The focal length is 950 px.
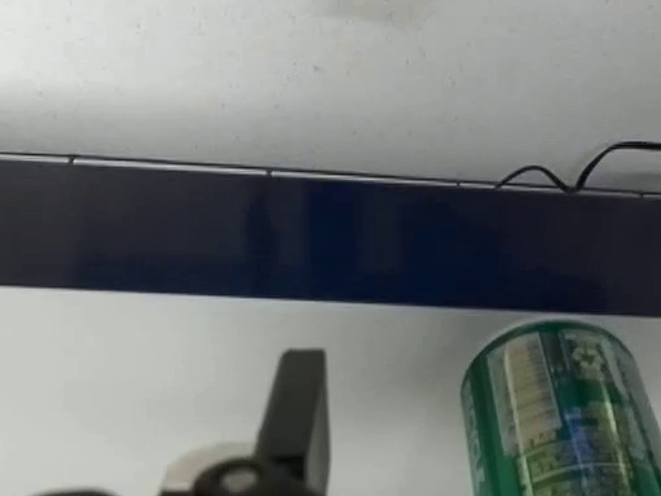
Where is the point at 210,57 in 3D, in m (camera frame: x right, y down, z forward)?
(-0.114, -0.183, 0.935)

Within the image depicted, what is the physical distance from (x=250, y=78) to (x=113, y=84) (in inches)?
5.30

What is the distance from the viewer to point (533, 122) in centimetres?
96.0

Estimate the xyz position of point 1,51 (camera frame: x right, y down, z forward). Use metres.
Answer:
(-0.312, -0.187, 0.940)

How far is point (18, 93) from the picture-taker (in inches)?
38.00

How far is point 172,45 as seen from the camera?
930mm

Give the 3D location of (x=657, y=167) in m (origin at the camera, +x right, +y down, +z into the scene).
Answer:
(0.346, -0.085, 0.983)

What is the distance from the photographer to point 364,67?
933mm

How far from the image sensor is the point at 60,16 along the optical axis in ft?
3.009

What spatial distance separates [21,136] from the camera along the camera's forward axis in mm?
994

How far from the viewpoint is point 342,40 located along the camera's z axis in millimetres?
918

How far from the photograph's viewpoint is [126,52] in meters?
0.935

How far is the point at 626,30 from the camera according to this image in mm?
900

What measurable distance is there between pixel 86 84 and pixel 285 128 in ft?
0.648

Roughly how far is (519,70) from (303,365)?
82.3cm
